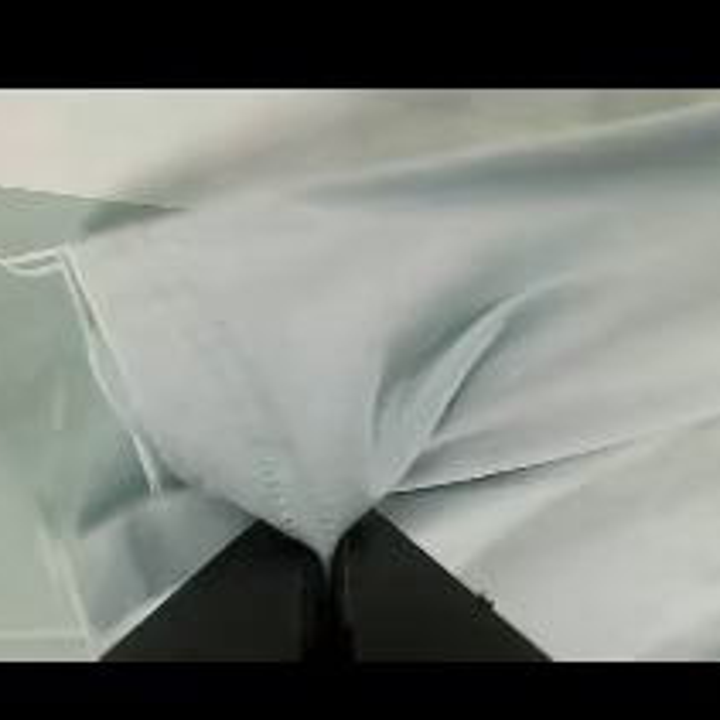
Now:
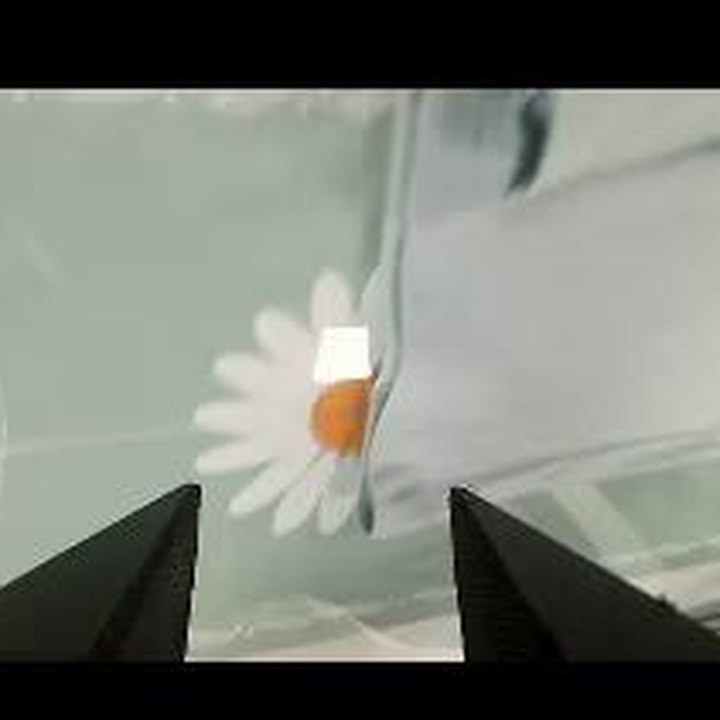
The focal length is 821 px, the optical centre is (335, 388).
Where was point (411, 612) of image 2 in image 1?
out of view
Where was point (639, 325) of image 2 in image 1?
[581, 534]
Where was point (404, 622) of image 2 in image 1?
out of view
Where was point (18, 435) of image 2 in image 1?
out of view
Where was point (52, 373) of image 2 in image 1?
out of view
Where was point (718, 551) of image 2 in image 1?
out of view
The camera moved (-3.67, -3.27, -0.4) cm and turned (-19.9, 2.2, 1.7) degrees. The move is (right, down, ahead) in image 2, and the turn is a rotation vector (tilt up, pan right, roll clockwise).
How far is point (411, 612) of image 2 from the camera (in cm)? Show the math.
Same point in image 1: out of view, so can't triangulate
Depth ≈ 37.8 cm
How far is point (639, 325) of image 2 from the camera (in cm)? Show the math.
Same point in image 1: (581, 534)
Lens distortion: small
With the camera's turn undone = (581, 534) rotated by (19.9, -2.2, -1.7) degrees = (547, 239)
Disparity in x = 547 − 639 = -92 px
Pixels from centre = 547 − 335 = 212 px
Depth = (focal length × move right − pixels from centre × move ahead) / disparity = (821 × (-3.67) − 212 × (-0.4)) / (-92) = (-3013.07 − (-84.8)) / (-92) = -2928.27 / (-92) = 31.8 cm
